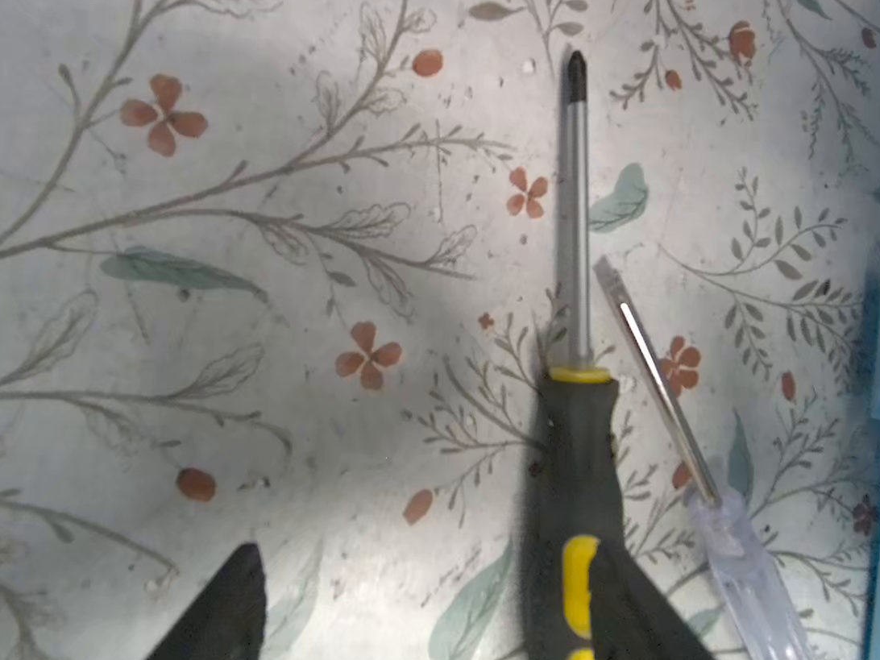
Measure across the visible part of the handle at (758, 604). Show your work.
Actual span: about 1.8 cm
Edge pixels: (731, 617), (786, 592)
Span in pixels = sqrt((786 - 731)^2 + (617 - 592)^2) = 60 px
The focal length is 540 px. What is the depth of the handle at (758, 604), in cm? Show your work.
Distance from the camera = focal length * actual span / span in pixels = 540 * 1.8 / 60 = 16.2 cm
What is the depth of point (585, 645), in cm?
12.1
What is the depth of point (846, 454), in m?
0.187
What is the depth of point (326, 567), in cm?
12.1
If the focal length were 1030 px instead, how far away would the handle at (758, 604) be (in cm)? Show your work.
Distance from the camera = focal length * actual span / span in pixels = 1030 * 1.8 / 60 = 30.9 cm
